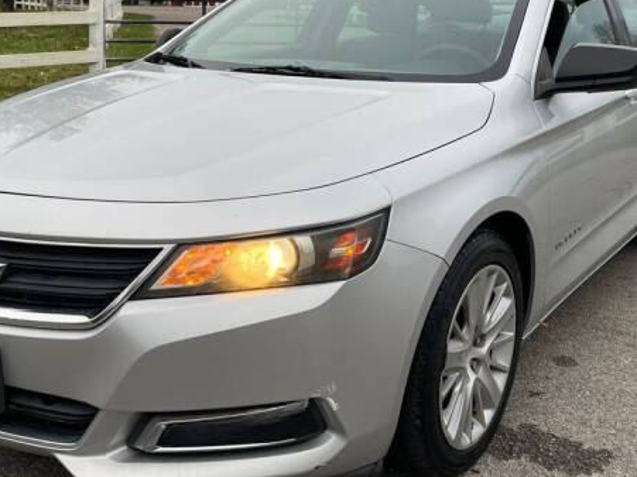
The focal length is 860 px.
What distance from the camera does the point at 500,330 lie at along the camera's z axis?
278 centimetres

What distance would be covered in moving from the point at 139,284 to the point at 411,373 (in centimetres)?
79

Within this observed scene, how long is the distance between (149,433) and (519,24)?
78.7 inches

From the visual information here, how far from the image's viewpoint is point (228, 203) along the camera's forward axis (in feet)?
6.87

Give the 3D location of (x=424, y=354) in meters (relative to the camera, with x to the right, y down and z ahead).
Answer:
(0.28, 0.31, 2.36)

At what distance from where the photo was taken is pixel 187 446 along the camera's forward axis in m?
2.12

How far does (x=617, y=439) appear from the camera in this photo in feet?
9.68

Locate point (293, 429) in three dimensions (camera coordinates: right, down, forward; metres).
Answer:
(-0.06, 0.47, 2.16)

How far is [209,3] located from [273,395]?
25.9ft

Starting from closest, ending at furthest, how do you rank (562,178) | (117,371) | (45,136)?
(117,371) → (45,136) → (562,178)

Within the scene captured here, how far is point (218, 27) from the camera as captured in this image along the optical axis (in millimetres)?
3867

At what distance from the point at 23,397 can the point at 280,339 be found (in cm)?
67

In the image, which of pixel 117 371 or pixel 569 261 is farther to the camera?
pixel 569 261

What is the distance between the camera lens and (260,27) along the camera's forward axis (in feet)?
12.0

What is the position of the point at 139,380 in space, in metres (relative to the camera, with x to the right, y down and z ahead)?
(-0.42, 0.33, 2.03)

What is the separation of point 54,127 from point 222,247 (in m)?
0.90

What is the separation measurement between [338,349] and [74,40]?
634 inches

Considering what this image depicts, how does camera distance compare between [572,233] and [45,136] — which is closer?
[45,136]

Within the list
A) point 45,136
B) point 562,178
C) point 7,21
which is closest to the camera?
point 45,136

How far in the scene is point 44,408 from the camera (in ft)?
7.04

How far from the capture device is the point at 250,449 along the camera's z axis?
2.15 m

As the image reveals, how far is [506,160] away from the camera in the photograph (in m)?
2.69

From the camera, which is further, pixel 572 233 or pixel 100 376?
pixel 572 233
